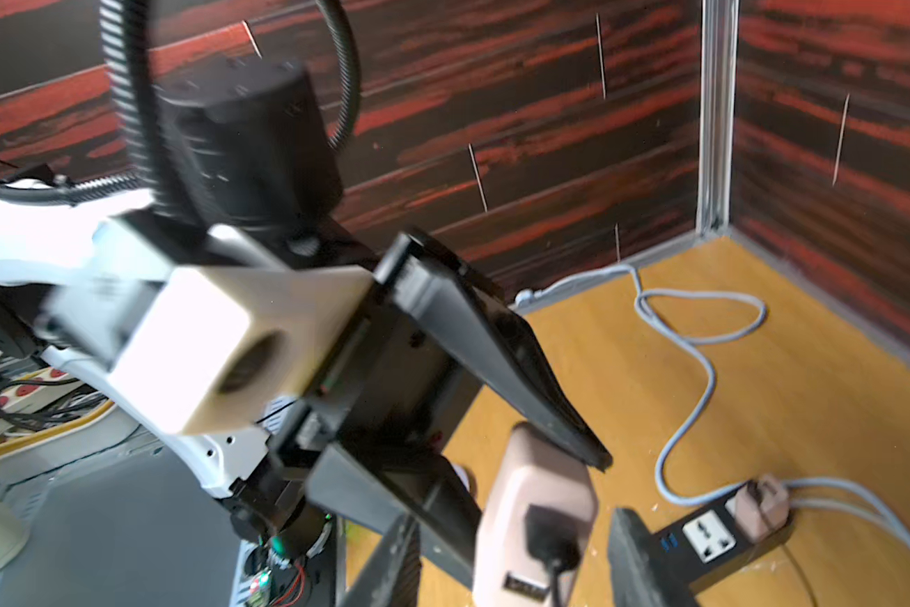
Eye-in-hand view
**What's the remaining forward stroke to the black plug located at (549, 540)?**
2 centimetres

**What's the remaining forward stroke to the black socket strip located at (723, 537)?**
23 centimetres

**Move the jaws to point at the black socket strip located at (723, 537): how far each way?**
21 centimetres right / 32 centimetres down

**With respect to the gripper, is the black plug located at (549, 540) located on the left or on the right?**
right

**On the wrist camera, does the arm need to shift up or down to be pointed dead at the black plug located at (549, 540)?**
down

